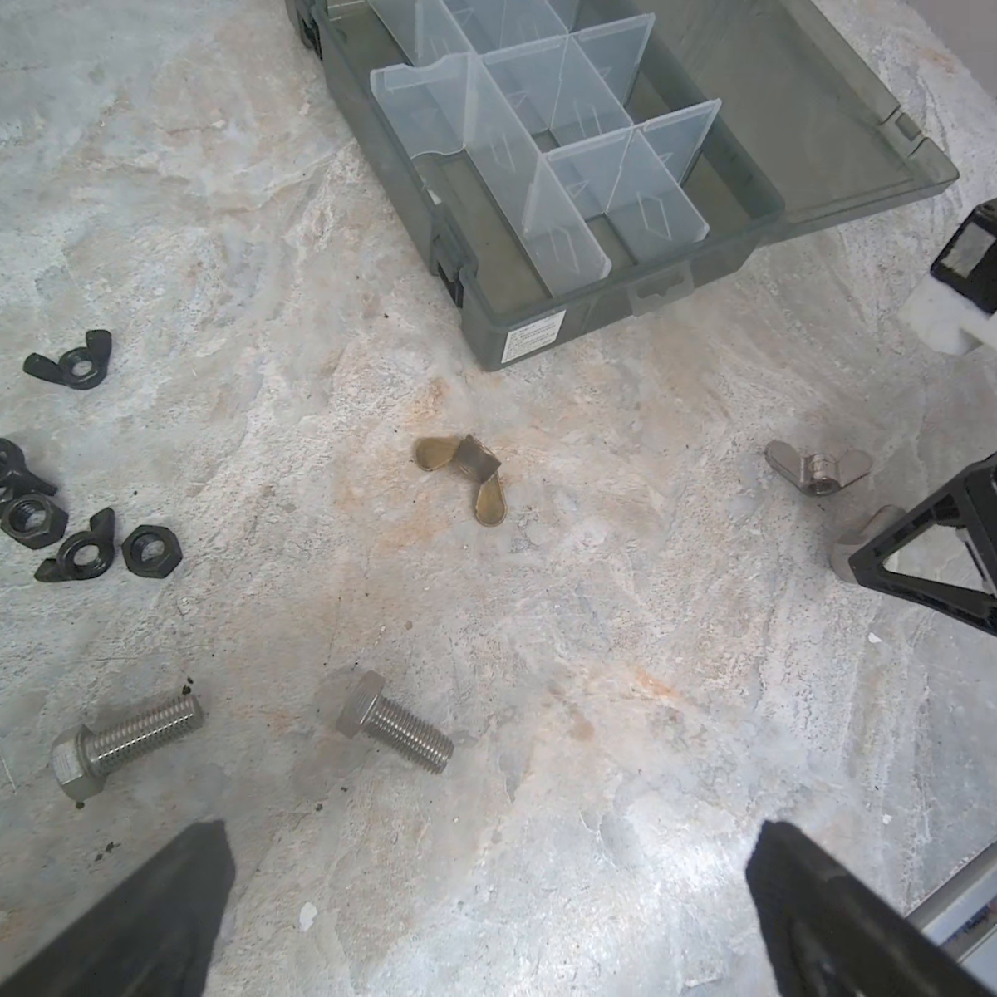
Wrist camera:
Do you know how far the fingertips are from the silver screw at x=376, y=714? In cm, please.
Approx. 15.2 centimetres.
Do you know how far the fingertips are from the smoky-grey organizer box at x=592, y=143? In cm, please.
Approx. 34.2 centimetres.
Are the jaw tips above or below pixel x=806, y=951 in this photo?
Above.
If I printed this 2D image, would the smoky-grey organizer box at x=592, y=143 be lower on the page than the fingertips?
No.
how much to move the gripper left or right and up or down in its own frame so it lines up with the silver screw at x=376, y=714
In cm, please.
Left by 4.7 centimetres, down by 8.4 centimetres.
